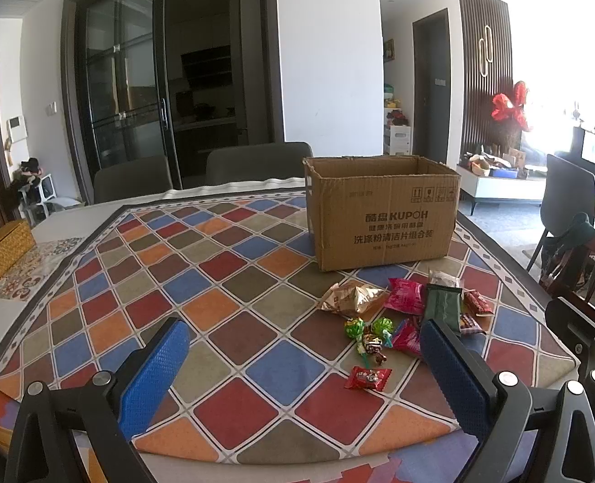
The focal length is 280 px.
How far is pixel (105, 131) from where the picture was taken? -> 153.6cm.
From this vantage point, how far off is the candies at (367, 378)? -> 25.2cm.
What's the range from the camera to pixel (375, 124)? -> 153.0cm.
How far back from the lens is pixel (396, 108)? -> 358.9cm.
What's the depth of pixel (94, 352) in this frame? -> 29.3cm.
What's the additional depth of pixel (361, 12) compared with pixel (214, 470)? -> 100.1cm.
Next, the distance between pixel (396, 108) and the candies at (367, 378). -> 416.5cm.
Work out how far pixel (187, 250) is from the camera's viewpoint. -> 52.7cm.
